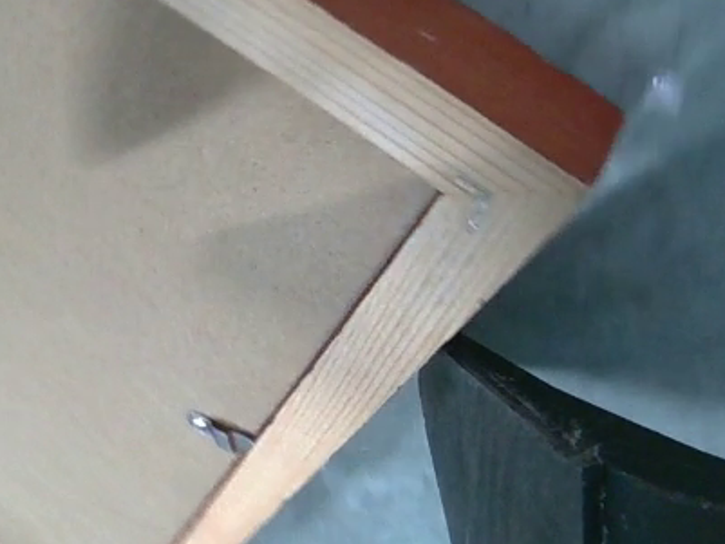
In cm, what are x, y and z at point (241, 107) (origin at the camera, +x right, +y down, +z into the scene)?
(-2.1, -2.8, 13.0)

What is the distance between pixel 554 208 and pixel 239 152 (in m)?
0.06

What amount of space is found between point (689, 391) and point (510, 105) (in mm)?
63

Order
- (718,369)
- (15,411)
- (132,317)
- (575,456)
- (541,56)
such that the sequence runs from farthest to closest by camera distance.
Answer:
1. (15,411)
2. (132,317)
3. (718,369)
4. (541,56)
5. (575,456)

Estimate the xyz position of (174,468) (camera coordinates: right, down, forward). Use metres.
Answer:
(-0.058, 0.060, 0.235)

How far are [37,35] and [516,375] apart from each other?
10.6 centimetres

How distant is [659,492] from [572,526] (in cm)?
1.6

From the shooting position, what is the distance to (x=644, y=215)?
119mm

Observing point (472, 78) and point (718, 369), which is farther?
point (718, 369)

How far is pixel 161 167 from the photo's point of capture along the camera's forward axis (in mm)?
150

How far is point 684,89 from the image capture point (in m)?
0.10

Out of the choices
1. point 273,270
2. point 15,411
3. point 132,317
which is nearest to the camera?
point 273,270

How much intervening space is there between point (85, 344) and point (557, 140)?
0.16 m

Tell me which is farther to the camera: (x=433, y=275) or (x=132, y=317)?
(x=132, y=317)

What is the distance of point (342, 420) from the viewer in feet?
0.54

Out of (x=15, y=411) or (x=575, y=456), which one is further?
(x=15, y=411)

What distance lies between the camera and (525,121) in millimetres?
100

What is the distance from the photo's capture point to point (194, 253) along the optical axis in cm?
16.2

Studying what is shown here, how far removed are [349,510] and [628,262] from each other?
0.12 m

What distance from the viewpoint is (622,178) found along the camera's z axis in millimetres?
116

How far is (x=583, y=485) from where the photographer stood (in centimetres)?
8.5

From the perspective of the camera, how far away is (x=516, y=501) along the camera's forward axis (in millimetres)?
104

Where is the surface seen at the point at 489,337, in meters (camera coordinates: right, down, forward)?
(0.022, 0.012, 0.149)
